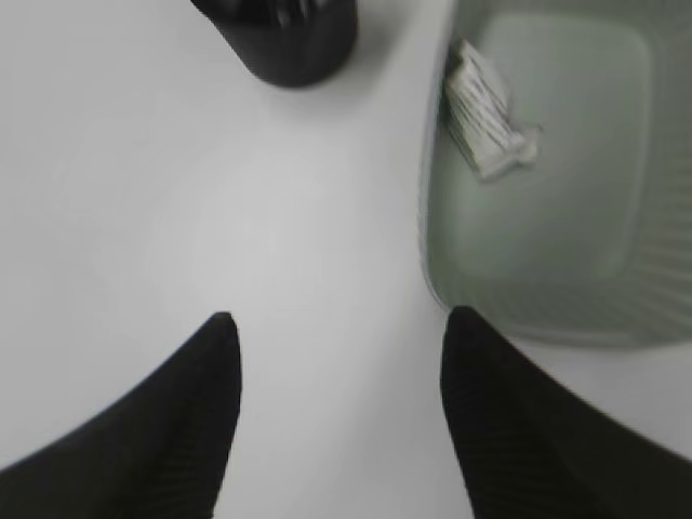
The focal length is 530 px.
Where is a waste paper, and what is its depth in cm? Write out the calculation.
Position in the image: (486, 108)
Edge pixels: (451, 134), (508, 92)
Size in pixels = √((508 − 451)² + (134 − 92)²) = 71 px
Actual size ≈ 3.8 cm
Distance from the camera = focal length × actual size ÷ size in pixels = 530 × 3.8 ÷ 71 = 28.4 cm
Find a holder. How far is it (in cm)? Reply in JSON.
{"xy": [287, 37], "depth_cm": 25.3}
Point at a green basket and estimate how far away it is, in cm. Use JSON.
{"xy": [541, 231], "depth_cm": 31.6}
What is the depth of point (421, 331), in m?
0.323
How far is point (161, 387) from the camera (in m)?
0.086
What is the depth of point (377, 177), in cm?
32.0
